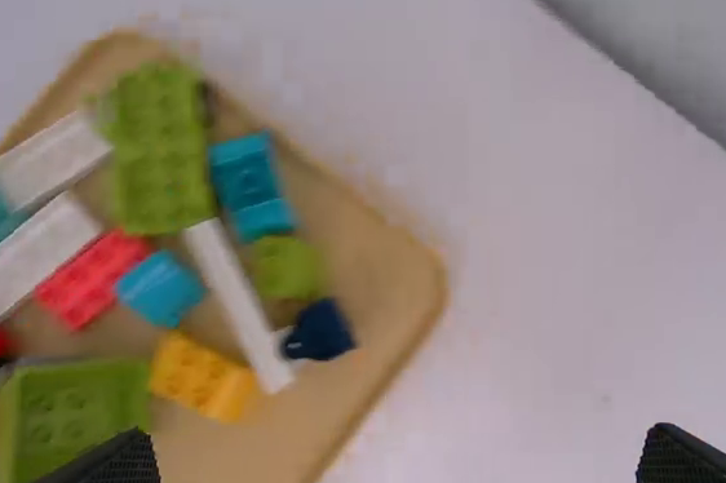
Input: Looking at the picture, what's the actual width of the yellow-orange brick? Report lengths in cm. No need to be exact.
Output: About 3 centimeters.
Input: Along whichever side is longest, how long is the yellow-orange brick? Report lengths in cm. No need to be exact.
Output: About 6 centimeters.
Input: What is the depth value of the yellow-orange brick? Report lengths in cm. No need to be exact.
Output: About 28 centimeters.
